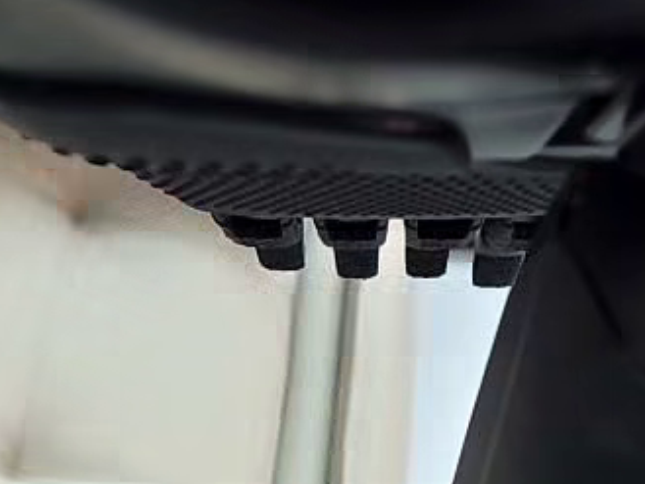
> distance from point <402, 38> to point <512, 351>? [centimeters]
3.5cm
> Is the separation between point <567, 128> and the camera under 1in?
no
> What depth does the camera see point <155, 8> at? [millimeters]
51mm
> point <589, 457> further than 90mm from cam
no
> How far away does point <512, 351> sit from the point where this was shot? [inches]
2.5in
